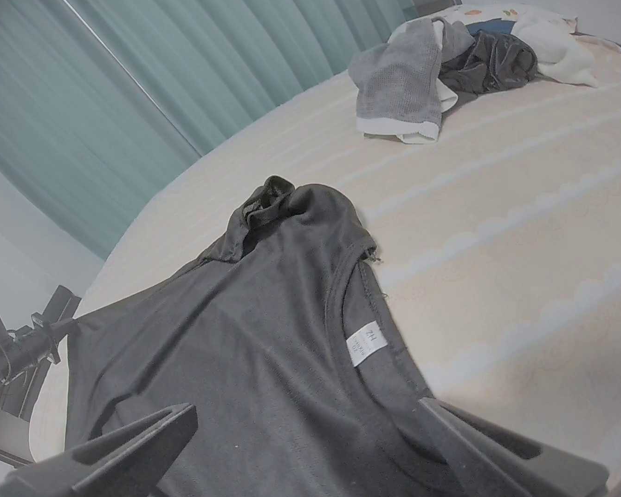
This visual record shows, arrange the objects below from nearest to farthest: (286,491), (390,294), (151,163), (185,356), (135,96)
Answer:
(286,491) < (390,294) < (185,356) < (135,96) < (151,163)

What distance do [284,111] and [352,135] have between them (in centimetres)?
62.0

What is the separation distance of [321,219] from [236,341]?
0.452 feet

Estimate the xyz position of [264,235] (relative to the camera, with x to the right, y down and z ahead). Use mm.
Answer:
(-52, -15, 274)

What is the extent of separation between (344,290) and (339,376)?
61mm

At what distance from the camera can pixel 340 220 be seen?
214mm

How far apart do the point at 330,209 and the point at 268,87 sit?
4.774 ft

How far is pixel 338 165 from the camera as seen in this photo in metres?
0.323

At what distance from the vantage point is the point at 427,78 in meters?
0.258

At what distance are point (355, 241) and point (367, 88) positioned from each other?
252 mm

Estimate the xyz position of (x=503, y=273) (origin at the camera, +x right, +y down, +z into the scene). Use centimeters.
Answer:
(12.2, 1.2, 12.8)

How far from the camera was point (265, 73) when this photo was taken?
125.5 cm

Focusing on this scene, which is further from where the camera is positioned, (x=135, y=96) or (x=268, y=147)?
(x=135, y=96)

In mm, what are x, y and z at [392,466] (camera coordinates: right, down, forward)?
(41, 100, 82)

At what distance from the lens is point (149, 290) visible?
0.361m

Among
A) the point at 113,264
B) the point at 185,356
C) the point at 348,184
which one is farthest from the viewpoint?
the point at 113,264

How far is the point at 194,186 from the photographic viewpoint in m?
0.761

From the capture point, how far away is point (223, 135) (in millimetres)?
1476

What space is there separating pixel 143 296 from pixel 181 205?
38.8 cm

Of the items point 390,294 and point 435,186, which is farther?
point 435,186

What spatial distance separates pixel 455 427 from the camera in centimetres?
5.8

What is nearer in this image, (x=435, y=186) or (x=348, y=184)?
(x=435, y=186)

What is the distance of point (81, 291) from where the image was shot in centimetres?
170.4
